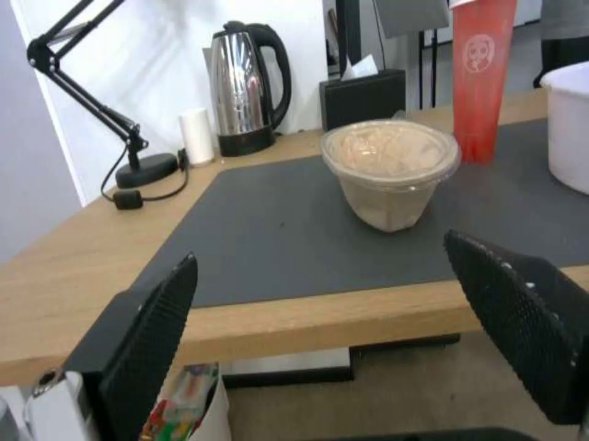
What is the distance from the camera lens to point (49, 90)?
90.0 centimetres

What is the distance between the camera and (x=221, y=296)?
301 millimetres

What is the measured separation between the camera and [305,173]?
565mm

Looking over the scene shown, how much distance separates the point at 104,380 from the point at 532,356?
4.18 inches

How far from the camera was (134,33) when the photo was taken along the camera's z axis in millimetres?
836

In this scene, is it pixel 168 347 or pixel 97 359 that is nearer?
pixel 97 359

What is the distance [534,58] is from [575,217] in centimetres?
298.2

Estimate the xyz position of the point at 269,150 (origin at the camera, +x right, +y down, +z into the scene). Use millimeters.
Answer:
(-64, -138, 748)

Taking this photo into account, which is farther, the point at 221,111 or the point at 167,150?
the point at 167,150

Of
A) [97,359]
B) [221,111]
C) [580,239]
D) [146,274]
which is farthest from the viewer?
[221,111]

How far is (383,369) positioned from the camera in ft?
3.923

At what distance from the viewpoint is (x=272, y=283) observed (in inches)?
12.06

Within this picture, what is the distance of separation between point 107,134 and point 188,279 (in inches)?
40.06

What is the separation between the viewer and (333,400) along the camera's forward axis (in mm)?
1119

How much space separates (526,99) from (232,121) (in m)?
0.747

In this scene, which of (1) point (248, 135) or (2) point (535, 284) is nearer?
(2) point (535, 284)

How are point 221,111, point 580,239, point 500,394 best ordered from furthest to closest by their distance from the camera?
point 500,394 → point 221,111 → point 580,239

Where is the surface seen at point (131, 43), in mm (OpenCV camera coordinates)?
(-468, -391, 844)

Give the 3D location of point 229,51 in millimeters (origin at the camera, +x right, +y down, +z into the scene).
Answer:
(-155, -309, 702)

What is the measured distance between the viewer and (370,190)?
30.3 cm

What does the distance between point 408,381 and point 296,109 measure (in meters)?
0.867

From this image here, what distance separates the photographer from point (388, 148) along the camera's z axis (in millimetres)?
435

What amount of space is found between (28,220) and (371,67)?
1.049m
